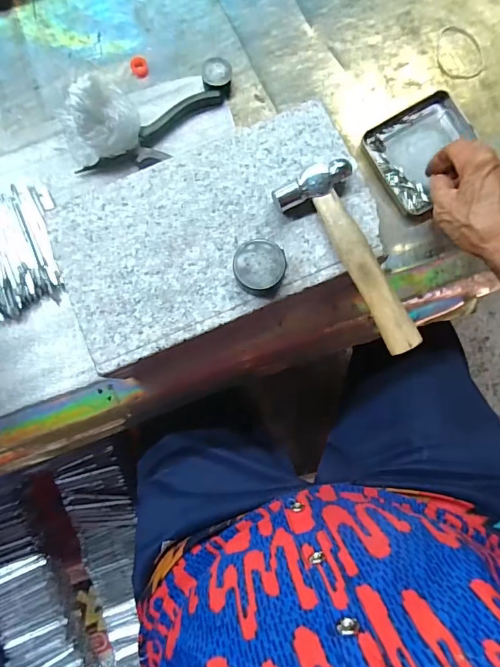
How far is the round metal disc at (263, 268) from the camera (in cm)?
30.9
